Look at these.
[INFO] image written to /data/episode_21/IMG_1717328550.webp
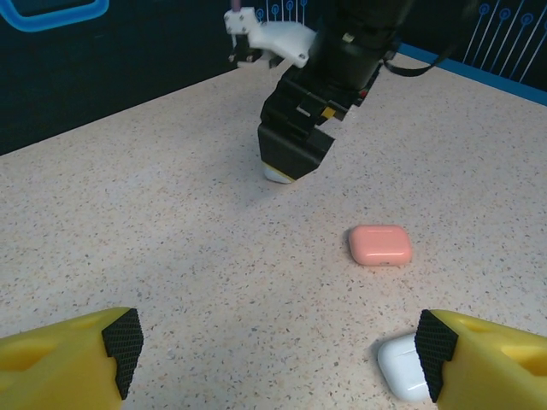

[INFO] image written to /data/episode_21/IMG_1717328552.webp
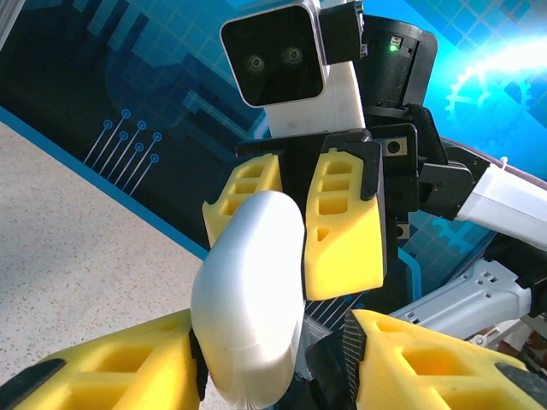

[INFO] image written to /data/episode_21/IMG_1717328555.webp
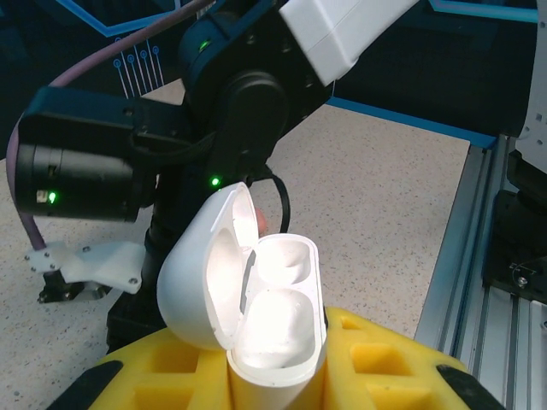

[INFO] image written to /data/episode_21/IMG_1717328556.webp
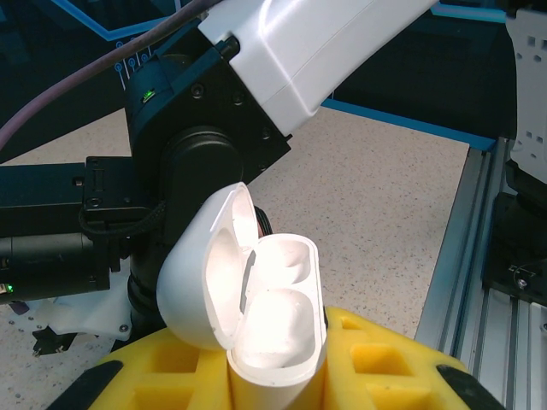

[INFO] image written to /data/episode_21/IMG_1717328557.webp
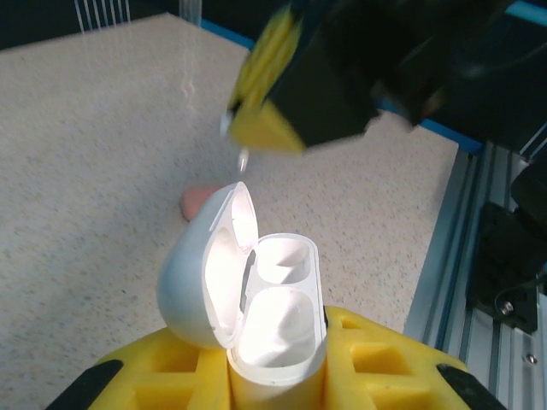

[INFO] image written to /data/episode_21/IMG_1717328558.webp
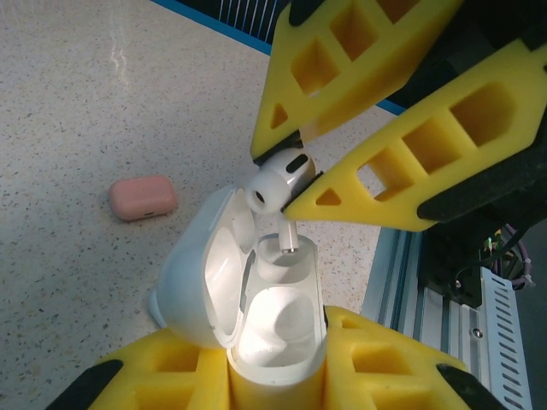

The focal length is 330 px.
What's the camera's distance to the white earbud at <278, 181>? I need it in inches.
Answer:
3.5
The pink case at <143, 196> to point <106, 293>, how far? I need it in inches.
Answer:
3.7
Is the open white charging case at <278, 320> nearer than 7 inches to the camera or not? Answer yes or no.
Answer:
yes
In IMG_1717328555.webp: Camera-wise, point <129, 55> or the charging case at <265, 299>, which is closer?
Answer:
charging case at <265, 299>
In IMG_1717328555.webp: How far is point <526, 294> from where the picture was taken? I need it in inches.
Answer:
14.7
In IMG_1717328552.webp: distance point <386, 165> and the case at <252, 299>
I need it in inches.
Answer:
4.9
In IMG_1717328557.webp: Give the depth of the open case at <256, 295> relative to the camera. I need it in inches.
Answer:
3.2
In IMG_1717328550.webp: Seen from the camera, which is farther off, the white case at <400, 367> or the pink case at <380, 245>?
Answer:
pink case
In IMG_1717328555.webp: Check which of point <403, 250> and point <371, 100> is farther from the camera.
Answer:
point <371, 100>
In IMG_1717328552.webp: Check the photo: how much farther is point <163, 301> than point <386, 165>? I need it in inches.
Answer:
11.9
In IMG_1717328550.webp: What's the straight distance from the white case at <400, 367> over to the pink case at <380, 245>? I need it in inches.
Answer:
4.5
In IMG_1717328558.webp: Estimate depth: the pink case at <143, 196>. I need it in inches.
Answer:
12.4
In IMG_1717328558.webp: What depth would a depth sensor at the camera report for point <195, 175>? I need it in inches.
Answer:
14.9
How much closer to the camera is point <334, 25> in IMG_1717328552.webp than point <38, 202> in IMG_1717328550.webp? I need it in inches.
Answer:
10.7
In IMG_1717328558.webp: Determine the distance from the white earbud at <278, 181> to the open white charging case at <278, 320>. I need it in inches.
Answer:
1.4
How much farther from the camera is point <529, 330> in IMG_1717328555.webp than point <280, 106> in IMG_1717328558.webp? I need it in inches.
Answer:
10.2
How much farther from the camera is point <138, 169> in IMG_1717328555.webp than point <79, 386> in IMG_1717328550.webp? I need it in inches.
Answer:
4.4
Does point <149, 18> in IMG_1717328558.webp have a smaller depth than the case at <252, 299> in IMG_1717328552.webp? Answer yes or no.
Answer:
no
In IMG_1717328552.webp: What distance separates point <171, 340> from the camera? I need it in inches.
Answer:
2.8
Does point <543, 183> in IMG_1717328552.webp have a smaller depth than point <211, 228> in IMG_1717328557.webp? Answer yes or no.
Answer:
no
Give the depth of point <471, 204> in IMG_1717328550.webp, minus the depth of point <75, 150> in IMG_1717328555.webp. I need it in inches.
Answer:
8.6
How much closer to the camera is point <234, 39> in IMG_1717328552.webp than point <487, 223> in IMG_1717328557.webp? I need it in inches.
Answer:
11.8
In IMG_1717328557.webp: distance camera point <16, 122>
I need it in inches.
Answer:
16.6
